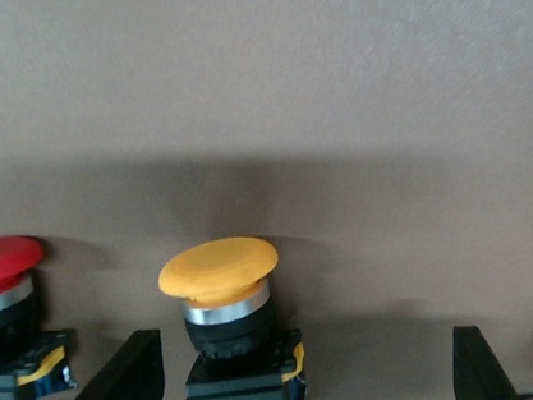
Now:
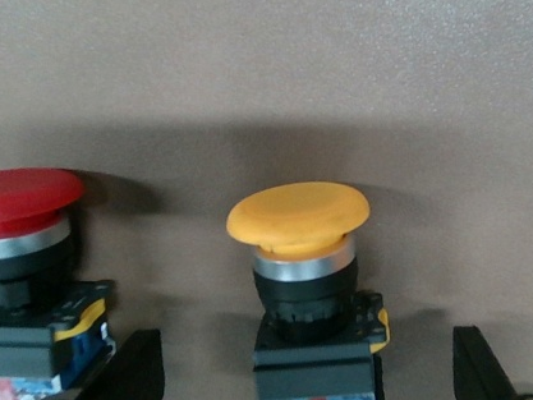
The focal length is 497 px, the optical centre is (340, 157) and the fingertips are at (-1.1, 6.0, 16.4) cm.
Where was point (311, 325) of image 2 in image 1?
[231, 360]
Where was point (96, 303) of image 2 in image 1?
[56, 350]
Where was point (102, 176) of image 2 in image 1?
[60, 240]
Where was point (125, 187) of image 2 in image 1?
[80, 246]
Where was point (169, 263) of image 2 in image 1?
[120, 310]
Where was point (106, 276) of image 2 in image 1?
[66, 325]
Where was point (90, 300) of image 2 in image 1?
[50, 348]
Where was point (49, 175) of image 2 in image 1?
[12, 243]
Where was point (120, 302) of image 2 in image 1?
[80, 346]
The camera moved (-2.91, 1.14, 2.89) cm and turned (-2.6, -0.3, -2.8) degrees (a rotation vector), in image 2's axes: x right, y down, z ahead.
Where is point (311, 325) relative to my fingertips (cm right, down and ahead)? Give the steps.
Match in image 1: (231, 360)
Lens distortion: small
With the camera's turn undone = (231, 360) rotated by (2.6, 0.3, 2.8) degrees = (226, 329)
Disparity in x = 226 - 311 = -85 px
Pixels from centre = 226 - 340 = -114 px
Depth = (focal length * move right - pixels from centre * move ahead) / disparity = (497 * (-2.91) - (-114) * 2.89) / (-85) = (-1446.27 - (-329.46)) / (-85) = -1116.81 / (-85) = 13.1 cm
Right of the camera = (x - centre x) * depth / focal length = (311 - 340) * 13.1 / 497 = -0.8 cm
Down from the camera = (y - centre y) * depth / focal length = (325 - 157) * 13.1 / 497 = 4.4 cm
From the fingertips = (right, down, depth) - fingertips = (-0.8, 4.4, 13.1) - (-1.1, 6.0, 16.4) = (0.3, -1.6, -3.3) cm
Is that point where the fingertips would close? no
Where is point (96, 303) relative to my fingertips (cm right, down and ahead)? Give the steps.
Match in image 1: (56, 350)
Lens distortion: small
With the camera's turn undone = (56, 350) rotated by (2.6, 0.3, 2.8) degrees = (55, 310)
Disparity in x = 55 - 96 = -41 px
Pixels from centre = 55 - 340 = -285 px
Depth = (focal length * move right - pixels from centre * move ahead) / disparity = (497 * (-2.91) - (-285) * 2.89) / (-41) = (-1446.27 - (-823.65)) / (-41) = -622.62 / (-41) = 15.2 cm
Right of the camera = (x - centre x) * depth / focal length = (96 - 340) * 15.2 / 497 = -7.5 cm
Down from the camera = (y - centre y) * depth / focal length = (303 - 157) * 15.2 / 497 = 4.5 cm
From the fingertips = (right, down, depth) - fingertips = (-7.5, 4.5, 15.2) - (-1.1, 6.0, 16.4) = (-6.4, -1.5, -1.2) cm
Is that point where the fingertips would close? no
